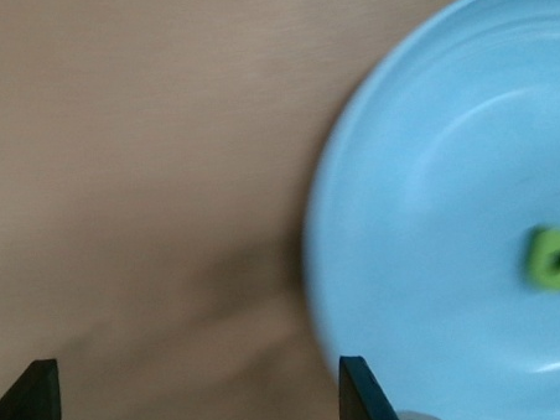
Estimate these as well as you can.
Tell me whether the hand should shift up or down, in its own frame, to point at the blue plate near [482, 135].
Up

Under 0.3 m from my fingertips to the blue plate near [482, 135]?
Yes

